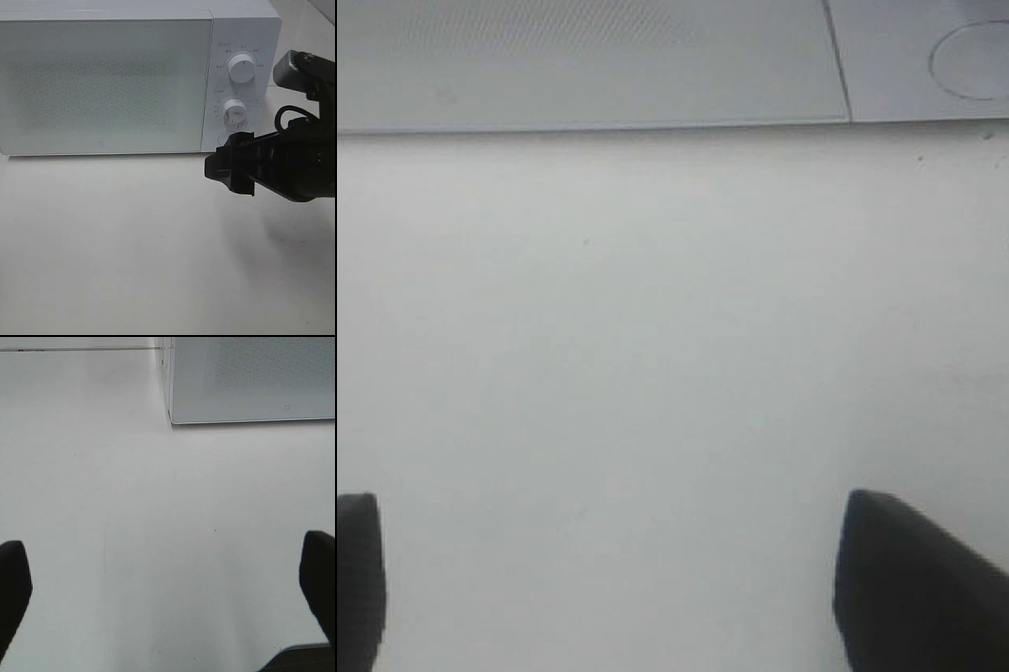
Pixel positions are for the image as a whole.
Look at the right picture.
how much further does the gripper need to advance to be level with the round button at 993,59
0.166 m
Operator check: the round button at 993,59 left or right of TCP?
Right
